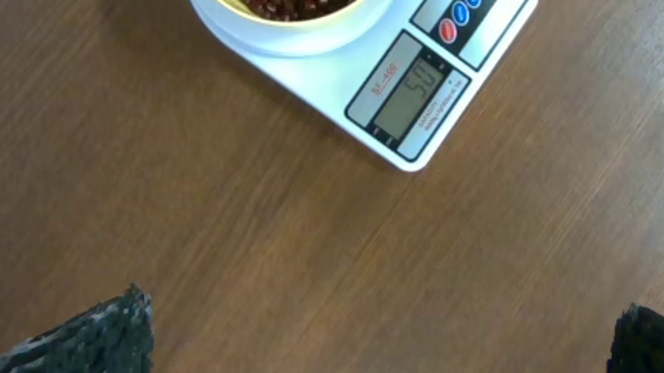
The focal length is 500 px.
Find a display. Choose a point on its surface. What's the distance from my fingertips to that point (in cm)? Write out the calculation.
Where the fingertips would meet: pixel (385, 329), depth ≈ 9.5 cm
Display: pixel (414, 91), depth ≈ 31.9 cm
Ahead = object depth - fingertip depth = 31.9 - 9.5 = 22.4 cm
Right of the fingertips ≈ 1.7 cm
Down from the fingertips ≈ -7.3 cm
Total distance = √(ahead² + right² + down²) = √(22.4² + 1.7² + (-7.3)²) = 23.6 cm
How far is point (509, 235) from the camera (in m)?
0.330
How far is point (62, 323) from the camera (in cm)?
32.1
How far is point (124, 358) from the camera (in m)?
0.086
